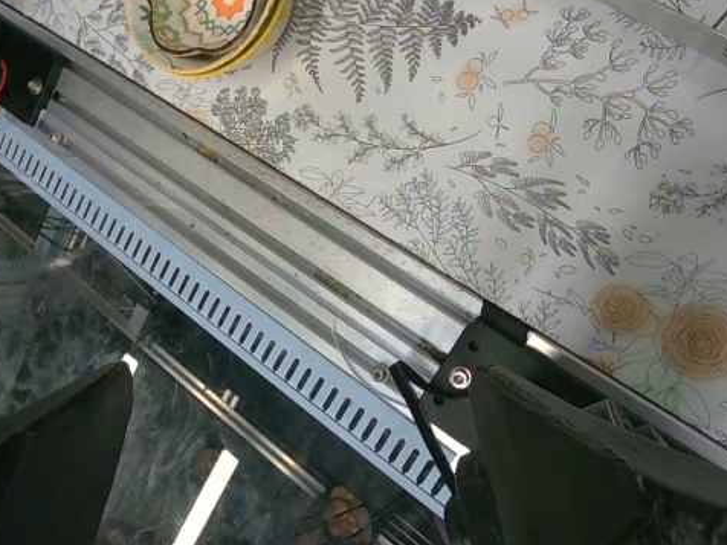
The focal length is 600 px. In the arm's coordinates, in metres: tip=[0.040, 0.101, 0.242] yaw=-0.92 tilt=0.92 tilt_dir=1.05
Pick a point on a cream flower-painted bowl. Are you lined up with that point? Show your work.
Cream flower-painted bowl: at (167, 60)
Going straight down, the gripper lands at: (483, 272)
Gap right in the image ≈ -0.195 m
Gap up in the image ≈ 0.140 m
Image right, in the arm's axes = (cos(yaw), sin(yaw)) = (cos(-0.92), sin(-0.92)) = (0.606, -0.796)
Image up, in the arm's axes = (-sin(yaw), cos(yaw)) = (0.796, 0.606)
Move = gap right * image right + gap up * image up = -0.195 * (0.606, -0.796) + 0.140 * (0.796, 0.606) = (-0.007, 0.240) m
Goal = tip + move = (0.040, 0.101) + (-0.007, 0.240) = (0.033, 0.341) m
Length of the move = sqrt((-0.007)^2 + 0.240^2) = 0.240 m
Lined up (within 0.02 m)? 0.240 >= 0.02, so no
